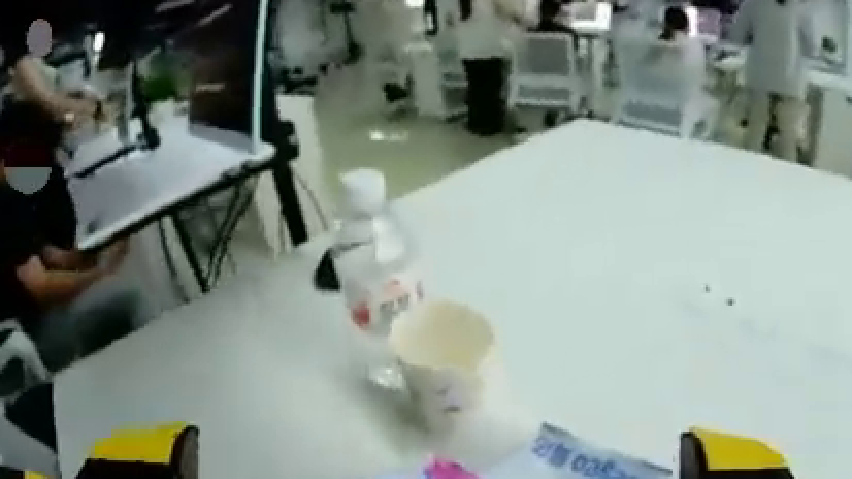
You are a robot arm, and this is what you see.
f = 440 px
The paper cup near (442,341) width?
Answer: About 6.1 centimeters.
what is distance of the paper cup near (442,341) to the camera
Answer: About 29.0 centimeters.
